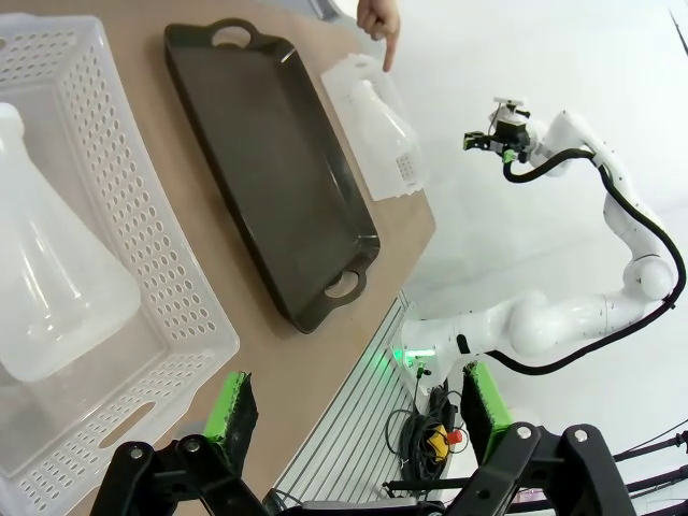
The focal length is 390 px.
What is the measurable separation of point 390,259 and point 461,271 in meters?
1.217

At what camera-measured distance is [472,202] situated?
67.35 inches

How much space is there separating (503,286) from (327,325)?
154.0 centimetres

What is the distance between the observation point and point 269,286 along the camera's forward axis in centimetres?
42.4

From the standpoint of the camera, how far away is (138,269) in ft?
0.924

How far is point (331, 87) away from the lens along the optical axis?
68.3 cm

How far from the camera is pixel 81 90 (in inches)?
9.31

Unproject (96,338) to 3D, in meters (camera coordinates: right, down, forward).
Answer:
(-0.138, 0.042, 0.184)

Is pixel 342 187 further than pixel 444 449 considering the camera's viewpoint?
No

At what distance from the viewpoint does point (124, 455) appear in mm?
84

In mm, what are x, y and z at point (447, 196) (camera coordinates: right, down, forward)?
(478, -308, 1738)

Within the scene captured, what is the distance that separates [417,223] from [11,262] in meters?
0.865

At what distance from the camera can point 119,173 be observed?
0.826ft

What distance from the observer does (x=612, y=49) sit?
114.5 centimetres

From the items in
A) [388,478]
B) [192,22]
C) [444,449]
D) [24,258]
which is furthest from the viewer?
[444,449]

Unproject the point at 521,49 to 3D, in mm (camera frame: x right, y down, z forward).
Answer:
(728, -872, 1314)

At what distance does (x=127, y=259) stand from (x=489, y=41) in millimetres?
1599

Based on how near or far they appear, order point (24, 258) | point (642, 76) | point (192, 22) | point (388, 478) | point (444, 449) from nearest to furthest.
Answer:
point (24, 258)
point (192, 22)
point (388, 478)
point (444, 449)
point (642, 76)

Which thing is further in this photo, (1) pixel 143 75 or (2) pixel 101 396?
(1) pixel 143 75

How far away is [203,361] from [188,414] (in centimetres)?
7.6

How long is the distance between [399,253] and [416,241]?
0.129 meters

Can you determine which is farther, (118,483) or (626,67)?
(626,67)

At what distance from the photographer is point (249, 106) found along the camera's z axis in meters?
0.479
